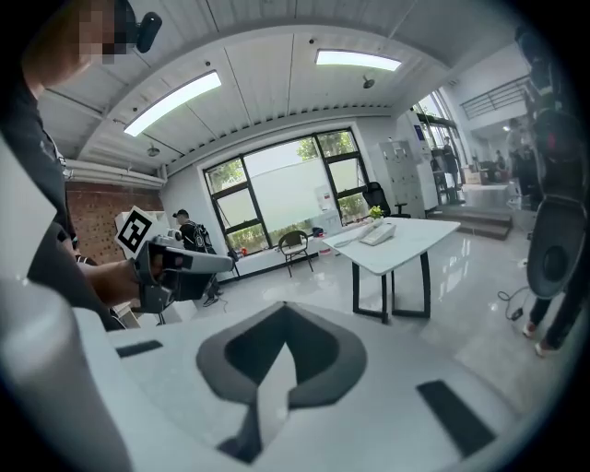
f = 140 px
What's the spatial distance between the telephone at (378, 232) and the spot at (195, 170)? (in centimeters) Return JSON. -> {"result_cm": 326.9}
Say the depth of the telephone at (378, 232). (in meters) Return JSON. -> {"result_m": 0.736}
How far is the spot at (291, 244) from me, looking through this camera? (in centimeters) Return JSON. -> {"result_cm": 265.5}
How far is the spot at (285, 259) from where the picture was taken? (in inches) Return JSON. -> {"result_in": 110.5}
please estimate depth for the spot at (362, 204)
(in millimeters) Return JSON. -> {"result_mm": 3050}
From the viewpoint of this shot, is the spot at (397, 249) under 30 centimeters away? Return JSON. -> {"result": false}
